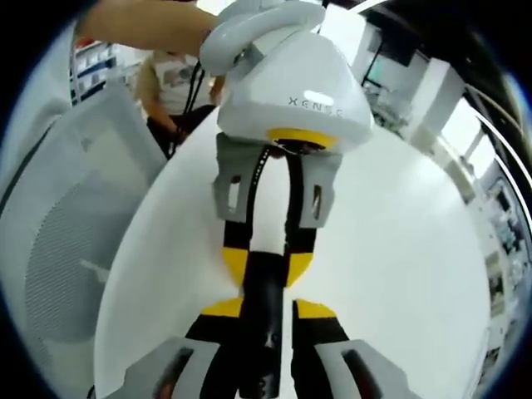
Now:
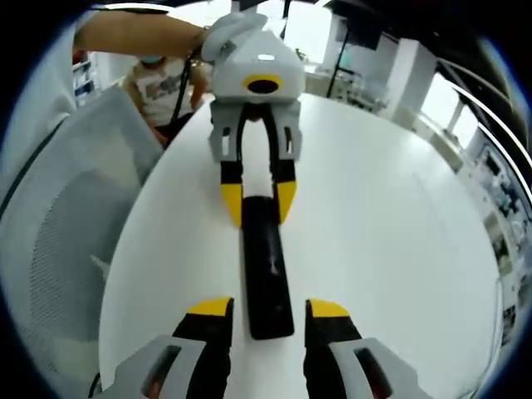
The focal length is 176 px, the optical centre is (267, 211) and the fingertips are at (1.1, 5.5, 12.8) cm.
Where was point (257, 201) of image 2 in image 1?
[264, 258]
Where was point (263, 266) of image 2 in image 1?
[258, 338]
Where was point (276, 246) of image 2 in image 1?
[276, 316]
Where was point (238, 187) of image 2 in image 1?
[244, 252]
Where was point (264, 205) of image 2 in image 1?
[272, 264]
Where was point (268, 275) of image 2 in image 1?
[262, 347]
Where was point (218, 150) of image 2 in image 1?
[223, 202]
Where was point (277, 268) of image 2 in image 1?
[273, 340]
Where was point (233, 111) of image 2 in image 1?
[247, 153]
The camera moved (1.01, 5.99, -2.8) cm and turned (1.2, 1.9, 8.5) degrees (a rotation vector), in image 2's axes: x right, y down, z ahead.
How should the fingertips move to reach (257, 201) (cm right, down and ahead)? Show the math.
In image 1: (264, 258)
Lens distortion: small
Without the rotation = (264, 258) rotated by (-1.2, -1.9, -8.5) degrees = (265, 262)
Disparity in y = 262 - 201 = 61 px
Pixels from centre = 262 - 211 = 51 px
Depth = (focal length * move down - pixels from centre * move ahead) / disparity = (176 * 5.99 - 51 * (-2.8)) / 61 = (1054.24 - (-142.8)) / 61 = 1197.04 / 61 = 19.6 cm
Right of the camera = (x - centre x) * depth / focal length = (257 - 267) * 19.6 / 176 = -1.1 cm
Down from the camera = (y - centre y) * depth / focal length = (201 - 211) * 19.6 / 176 = -1.1 cm
Offset = (right, down, depth) - fingertips = (-1.1, -1.1, 19.6) - (1.1, 5.5, 12.8) = (-2.2, -6.6, 6.8) cm
Would closing now pinch that exact spot? no
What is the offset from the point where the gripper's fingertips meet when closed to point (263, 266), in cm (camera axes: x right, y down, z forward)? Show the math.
In image 1: (258, 338)
Lens distortion: too large to triangulate
Depth: about 15.7 cm
Right of the camera = (x - centre x) * depth / focal length = (263 - 267) * 15.7 / 176 = -0.4 cm
Down from the camera = (y - centre y) * depth / focal length = (266 - 211) * 15.7 / 176 = 4.9 cm
Offset = (right, down, depth) - fingertips = (-0.4, 4.9, 15.7) - (1.1, 5.5, 12.8) = (-1.5, -0.6, 2.9) cm
Would closing now pinch that exact spot? no
